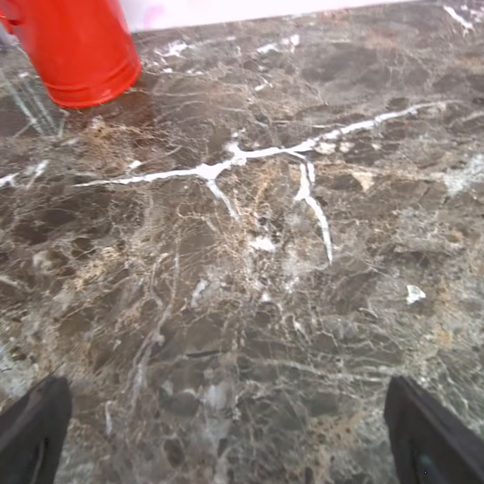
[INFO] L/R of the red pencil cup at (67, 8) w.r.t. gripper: left
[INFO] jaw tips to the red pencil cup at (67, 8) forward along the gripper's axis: 21.8 cm
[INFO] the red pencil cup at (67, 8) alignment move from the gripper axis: 11.5 cm left, then 9.6 cm up
